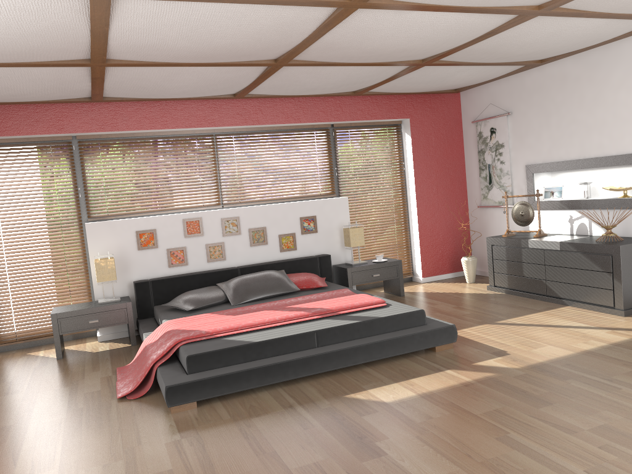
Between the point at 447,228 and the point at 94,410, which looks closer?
the point at 94,410

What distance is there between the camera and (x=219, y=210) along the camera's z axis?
5.93 meters

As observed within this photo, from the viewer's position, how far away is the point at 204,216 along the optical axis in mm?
5876

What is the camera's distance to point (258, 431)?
3057mm

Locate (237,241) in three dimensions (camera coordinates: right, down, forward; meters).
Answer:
(-0.87, 0.04, 6.02)

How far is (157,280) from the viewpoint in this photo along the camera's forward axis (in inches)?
218

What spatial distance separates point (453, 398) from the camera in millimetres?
3254

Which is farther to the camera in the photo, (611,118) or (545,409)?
(611,118)

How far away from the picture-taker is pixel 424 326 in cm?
422

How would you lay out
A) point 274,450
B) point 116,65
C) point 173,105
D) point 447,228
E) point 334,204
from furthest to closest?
point 447,228
point 334,204
point 173,105
point 116,65
point 274,450

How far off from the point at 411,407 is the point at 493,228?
166 inches

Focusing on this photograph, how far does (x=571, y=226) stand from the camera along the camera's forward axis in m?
5.75

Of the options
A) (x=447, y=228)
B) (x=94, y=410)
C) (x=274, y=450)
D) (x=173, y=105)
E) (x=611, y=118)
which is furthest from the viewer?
(x=447, y=228)

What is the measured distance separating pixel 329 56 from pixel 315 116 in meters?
2.06

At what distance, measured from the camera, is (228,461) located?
108 inches

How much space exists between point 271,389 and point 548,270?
3.16 metres

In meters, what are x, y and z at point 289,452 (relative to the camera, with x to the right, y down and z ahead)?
(-0.13, 1.09, 2.77)

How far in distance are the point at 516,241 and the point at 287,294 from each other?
246cm

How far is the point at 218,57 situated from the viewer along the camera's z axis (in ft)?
13.1

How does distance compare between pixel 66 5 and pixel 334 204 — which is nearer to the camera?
pixel 66 5

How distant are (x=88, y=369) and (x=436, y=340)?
9.41 feet

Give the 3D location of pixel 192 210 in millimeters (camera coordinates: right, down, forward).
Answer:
(-1379, -294, 6129)

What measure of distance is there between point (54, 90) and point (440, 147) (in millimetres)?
4553
